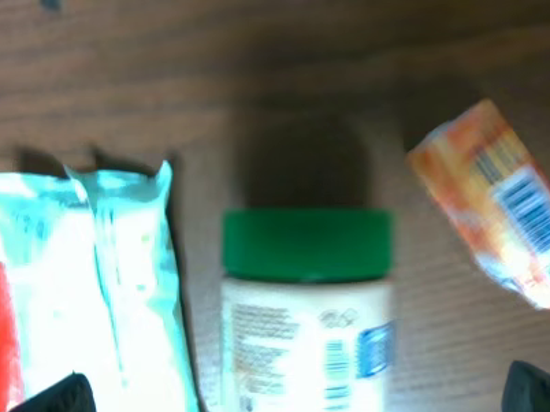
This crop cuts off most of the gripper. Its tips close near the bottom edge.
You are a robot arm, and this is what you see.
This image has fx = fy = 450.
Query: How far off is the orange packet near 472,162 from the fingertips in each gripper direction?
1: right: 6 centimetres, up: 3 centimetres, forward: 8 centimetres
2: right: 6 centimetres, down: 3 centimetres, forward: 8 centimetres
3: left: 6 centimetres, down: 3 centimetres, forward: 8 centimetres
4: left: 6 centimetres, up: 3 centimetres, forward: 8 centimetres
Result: 1
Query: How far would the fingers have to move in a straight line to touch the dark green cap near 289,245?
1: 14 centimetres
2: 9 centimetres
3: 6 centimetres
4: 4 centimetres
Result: 3
